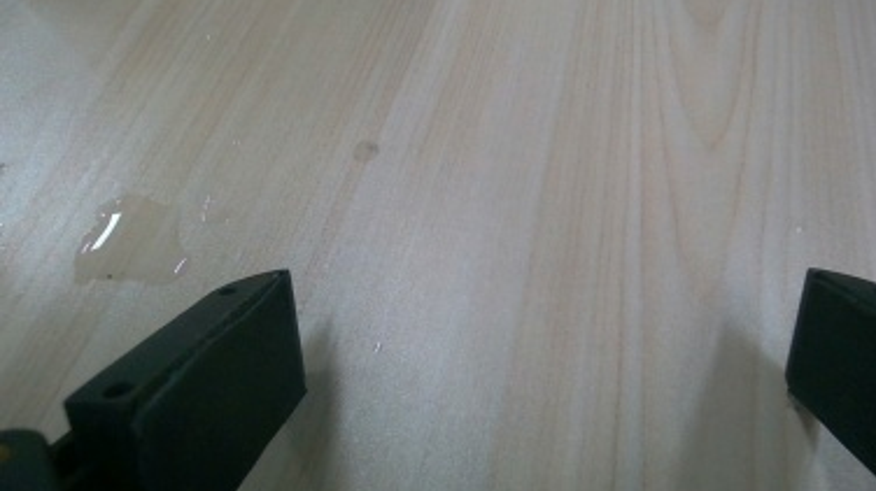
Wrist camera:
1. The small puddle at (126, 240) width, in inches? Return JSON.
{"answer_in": 0.8}
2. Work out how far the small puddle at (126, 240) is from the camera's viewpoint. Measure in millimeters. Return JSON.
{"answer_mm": 109}
